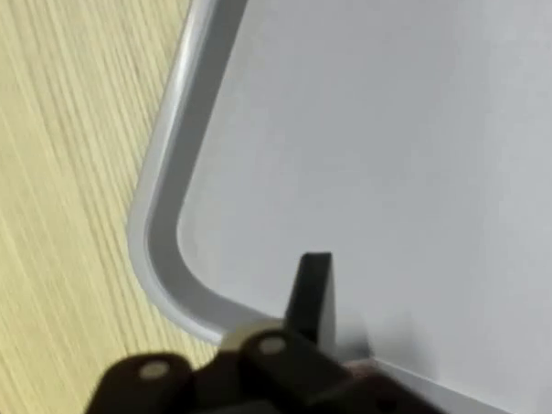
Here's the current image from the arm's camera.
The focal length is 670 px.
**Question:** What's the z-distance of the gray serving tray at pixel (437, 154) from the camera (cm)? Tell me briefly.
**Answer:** 31 cm, roughly.

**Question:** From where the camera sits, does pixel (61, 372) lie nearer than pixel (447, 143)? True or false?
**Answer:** False

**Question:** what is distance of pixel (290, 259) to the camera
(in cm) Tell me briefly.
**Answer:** Roughly 35 cm.

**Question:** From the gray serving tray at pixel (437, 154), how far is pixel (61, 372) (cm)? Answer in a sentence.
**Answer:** The distance is about 26 cm.

